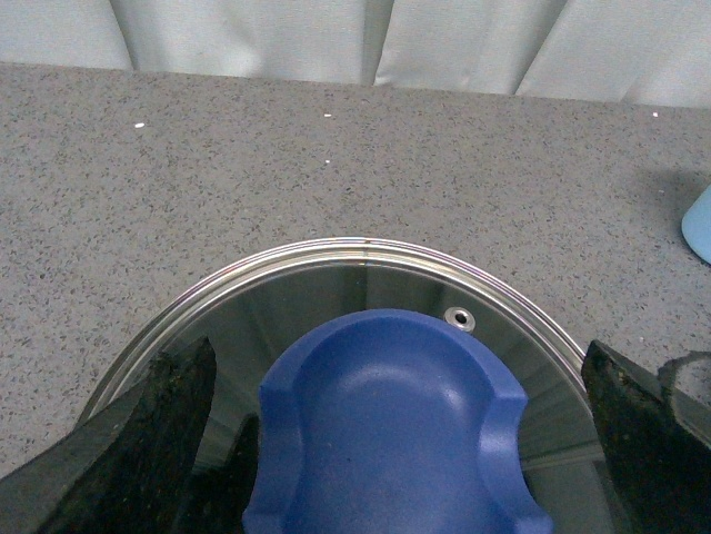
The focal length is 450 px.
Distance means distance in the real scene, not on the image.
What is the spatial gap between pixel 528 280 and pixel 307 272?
0.171 m

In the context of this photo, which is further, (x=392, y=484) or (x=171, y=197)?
(x=171, y=197)

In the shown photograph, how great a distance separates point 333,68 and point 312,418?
1.086 ft

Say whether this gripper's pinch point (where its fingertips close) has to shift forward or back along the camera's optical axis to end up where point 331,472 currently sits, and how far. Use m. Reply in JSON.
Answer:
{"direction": "back", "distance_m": 0.020}

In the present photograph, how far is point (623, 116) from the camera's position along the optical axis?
384 millimetres

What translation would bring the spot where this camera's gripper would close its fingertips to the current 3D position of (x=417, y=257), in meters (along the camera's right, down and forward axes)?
(0.012, -0.024, 0.057)

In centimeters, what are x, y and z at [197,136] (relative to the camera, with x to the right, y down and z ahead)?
(-11.3, -9.8, 31.5)

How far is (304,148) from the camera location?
0.319 metres

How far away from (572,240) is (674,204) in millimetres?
103

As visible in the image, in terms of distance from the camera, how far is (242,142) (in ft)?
1.037

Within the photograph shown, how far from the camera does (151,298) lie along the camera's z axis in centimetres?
24.1

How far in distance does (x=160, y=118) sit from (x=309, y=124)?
0.356 feet

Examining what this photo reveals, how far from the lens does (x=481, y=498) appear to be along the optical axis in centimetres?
8.0

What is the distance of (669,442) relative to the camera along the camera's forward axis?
0.076 metres

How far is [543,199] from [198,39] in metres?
0.287

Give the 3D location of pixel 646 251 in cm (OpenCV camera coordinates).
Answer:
(19.8, -1.5, 29.9)

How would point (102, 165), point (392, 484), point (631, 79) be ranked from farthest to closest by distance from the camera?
point (631, 79) > point (102, 165) > point (392, 484)

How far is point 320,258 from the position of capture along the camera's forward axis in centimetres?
15.6

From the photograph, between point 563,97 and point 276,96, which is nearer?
point 276,96

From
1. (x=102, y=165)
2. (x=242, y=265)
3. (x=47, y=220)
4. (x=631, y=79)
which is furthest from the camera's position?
(x=631, y=79)

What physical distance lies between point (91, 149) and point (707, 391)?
407mm

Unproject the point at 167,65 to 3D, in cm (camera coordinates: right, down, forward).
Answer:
(-15.2, -16.9, 35.7)

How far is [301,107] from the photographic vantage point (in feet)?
1.131

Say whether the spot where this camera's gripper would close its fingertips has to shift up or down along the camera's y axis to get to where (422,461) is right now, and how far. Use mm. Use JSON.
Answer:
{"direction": "down", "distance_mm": 17}

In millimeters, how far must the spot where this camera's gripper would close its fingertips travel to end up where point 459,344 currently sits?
17

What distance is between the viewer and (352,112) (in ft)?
1.138
